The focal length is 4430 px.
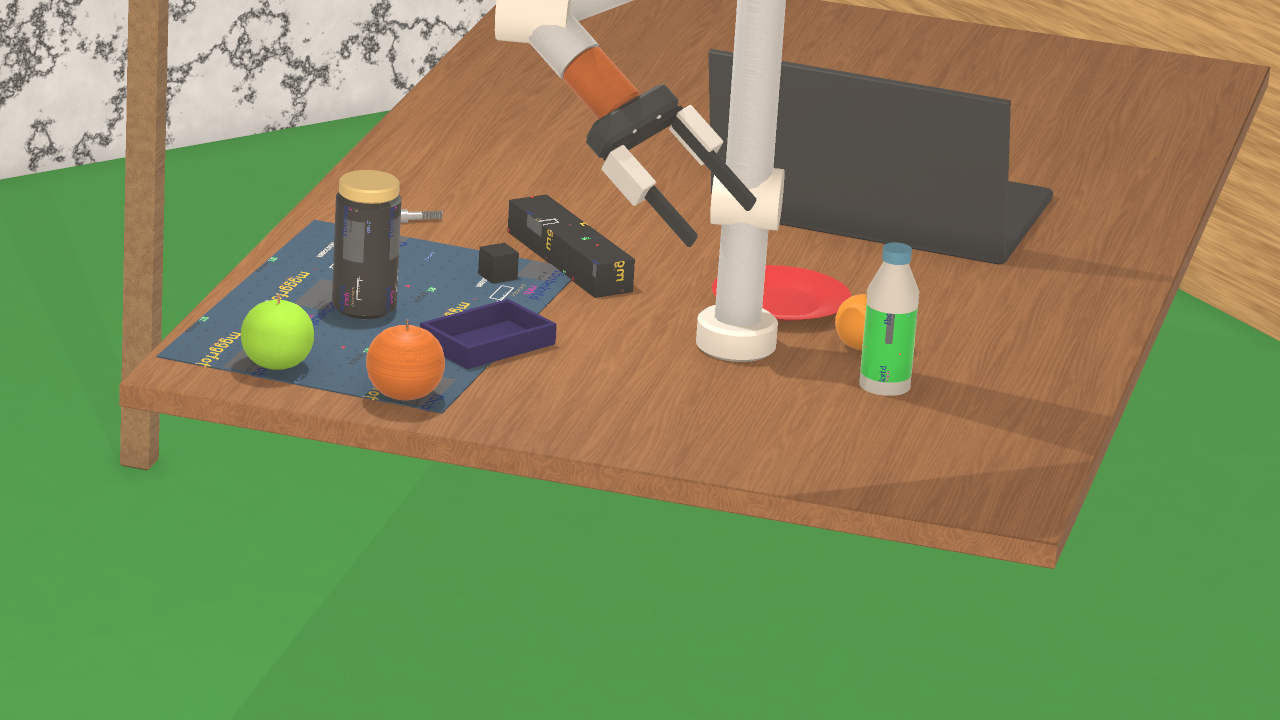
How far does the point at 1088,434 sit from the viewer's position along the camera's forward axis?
4577 millimetres

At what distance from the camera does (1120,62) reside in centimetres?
565.5

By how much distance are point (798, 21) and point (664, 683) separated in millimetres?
925

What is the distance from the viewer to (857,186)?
499.3cm

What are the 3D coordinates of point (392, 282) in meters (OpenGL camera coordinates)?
(-0.264, 0.083, -4.726)

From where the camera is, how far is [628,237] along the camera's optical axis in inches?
196.77

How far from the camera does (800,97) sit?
494.4cm

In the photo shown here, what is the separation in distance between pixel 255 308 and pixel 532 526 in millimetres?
1862

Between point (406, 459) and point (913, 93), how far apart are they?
73.49 inches

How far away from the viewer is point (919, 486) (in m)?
4.433

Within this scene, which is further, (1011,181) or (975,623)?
(975,623)

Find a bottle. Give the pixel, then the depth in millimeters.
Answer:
(890, 325), 4604 millimeters

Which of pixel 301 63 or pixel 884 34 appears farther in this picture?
pixel 301 63

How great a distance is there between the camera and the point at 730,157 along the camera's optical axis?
15.171 feet

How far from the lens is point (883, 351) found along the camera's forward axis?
4.617 m

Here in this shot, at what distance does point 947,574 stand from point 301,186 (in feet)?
5.603

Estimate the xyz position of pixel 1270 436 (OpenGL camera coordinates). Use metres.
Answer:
(0.975, -0.118, -6.861)

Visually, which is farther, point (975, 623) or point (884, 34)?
point (975, 623)

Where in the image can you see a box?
(571,246)
